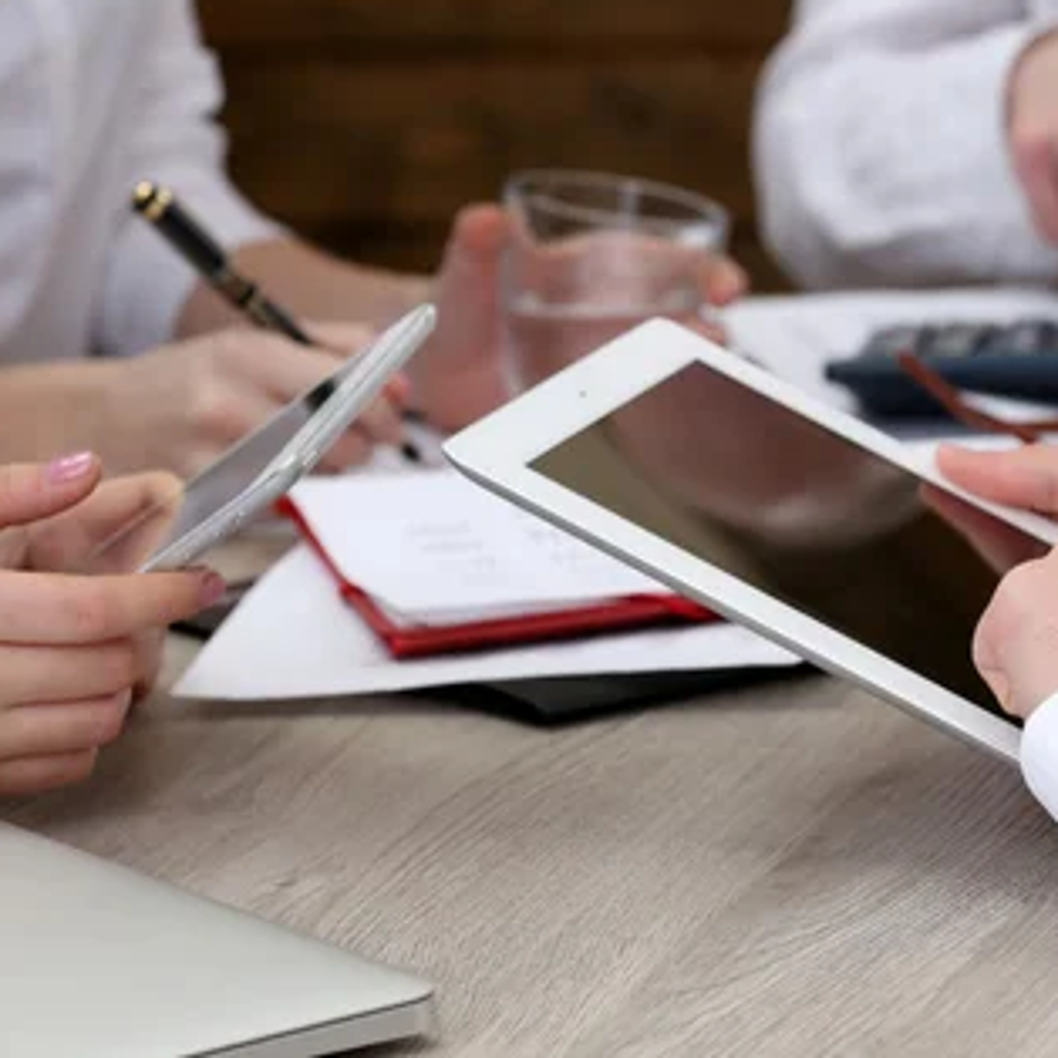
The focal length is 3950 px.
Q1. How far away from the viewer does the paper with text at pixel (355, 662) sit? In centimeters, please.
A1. About 122.0 cm

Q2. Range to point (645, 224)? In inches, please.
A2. About 60.3 in

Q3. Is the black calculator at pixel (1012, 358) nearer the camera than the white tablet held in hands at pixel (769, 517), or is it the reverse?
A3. The white tablet held in hands

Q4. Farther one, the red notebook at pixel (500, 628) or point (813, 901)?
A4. The red notebook at pixel (500, 628)

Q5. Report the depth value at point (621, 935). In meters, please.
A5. About 1.033 m

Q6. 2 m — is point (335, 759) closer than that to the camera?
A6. Yes

